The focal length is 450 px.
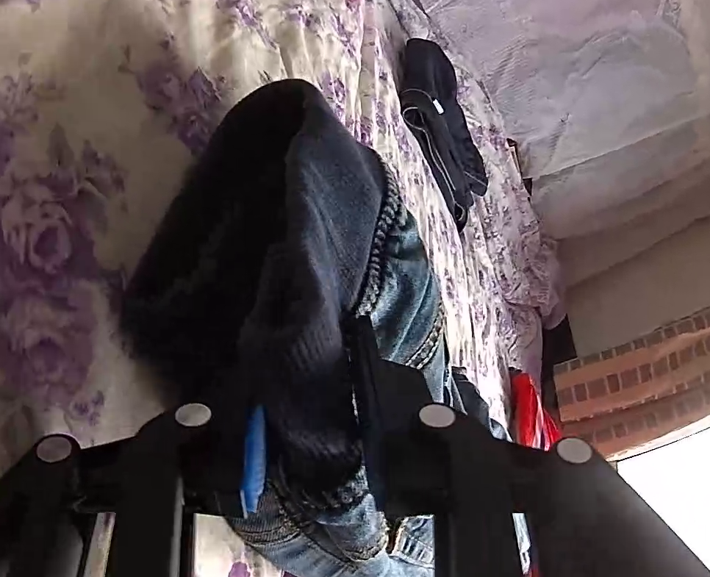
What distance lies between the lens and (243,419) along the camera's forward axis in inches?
3.25

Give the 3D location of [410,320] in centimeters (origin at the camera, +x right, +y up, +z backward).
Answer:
(1.8, -1.1, -14.9)

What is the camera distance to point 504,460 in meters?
0.070

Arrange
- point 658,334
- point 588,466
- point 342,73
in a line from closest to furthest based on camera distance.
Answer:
point 588,466
point 342,73
point 658,334

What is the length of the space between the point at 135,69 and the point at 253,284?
0.261 ft

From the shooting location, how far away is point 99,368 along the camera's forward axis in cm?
8.8

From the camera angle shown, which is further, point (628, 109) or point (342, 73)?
point (628, 109)

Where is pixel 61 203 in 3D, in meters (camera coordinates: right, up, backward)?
(-0.067, 0.017, -0.086)

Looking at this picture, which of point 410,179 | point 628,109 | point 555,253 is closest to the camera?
point 410,179

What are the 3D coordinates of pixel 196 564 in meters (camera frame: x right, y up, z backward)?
(-0.038, -0.074, -0.097)

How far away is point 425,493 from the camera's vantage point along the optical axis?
7.0cm

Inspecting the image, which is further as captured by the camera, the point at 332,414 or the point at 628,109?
the point at 628,109

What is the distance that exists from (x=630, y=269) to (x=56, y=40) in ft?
4.792

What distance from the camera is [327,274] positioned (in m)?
0.106

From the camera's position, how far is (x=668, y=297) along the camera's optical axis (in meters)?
1.115

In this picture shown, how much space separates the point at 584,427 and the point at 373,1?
1061 mm

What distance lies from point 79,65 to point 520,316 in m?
1.115

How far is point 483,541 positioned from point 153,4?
180 mm

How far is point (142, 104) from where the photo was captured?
0.383 feet

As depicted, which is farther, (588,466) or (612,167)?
(612,167)

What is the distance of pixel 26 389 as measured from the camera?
0.228 feet

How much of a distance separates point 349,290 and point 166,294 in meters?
0.048

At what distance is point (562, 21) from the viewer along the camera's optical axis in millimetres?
739
